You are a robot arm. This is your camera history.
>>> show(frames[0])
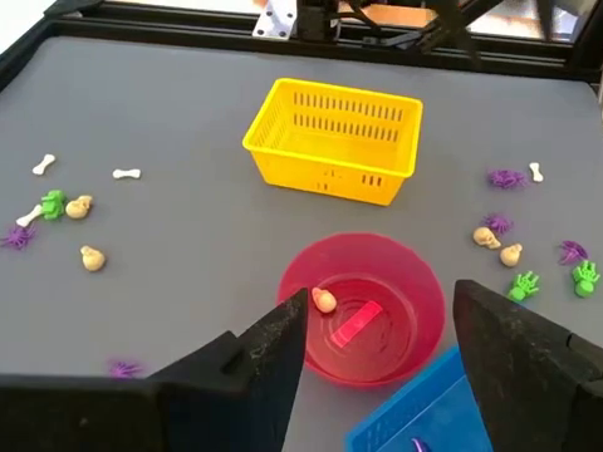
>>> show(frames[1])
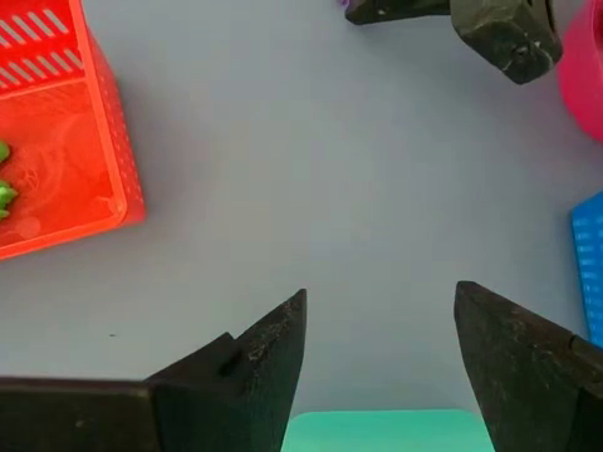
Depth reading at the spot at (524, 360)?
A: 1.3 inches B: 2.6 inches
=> B
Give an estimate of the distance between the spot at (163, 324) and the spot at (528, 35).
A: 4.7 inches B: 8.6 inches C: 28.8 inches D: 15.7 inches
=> B
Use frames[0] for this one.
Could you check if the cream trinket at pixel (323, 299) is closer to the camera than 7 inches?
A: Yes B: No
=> B
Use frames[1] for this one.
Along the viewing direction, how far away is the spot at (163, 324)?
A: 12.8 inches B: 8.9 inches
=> B
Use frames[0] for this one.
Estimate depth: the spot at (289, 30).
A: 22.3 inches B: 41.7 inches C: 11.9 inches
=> A
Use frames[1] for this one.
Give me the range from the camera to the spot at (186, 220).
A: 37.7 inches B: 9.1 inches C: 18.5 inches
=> B
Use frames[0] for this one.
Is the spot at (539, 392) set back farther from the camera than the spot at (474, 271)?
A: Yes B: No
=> B
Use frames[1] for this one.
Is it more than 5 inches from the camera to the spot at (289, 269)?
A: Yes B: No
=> A
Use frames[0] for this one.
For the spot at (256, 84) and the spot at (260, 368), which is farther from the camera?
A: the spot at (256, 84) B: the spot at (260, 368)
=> A
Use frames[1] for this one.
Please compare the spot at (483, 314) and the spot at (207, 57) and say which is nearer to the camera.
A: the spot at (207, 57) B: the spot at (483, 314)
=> B
